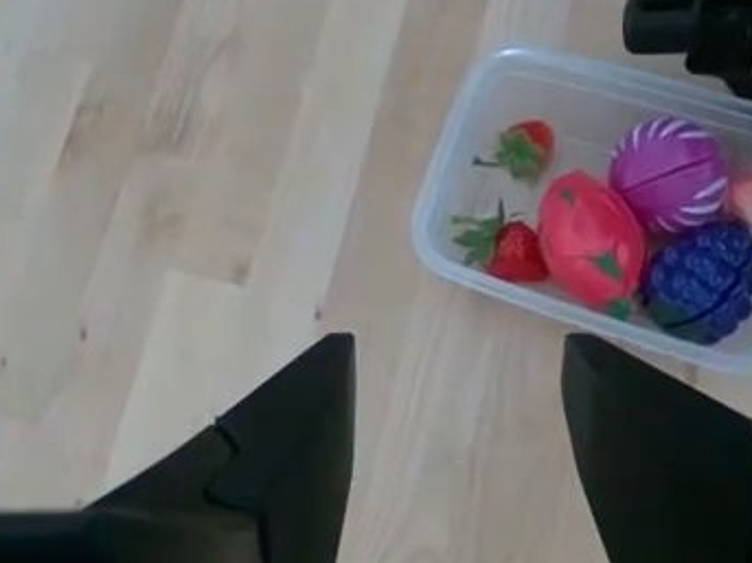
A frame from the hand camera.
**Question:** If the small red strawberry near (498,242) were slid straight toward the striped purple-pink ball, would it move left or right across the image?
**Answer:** right

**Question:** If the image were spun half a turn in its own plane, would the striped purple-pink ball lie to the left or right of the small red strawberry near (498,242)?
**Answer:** left

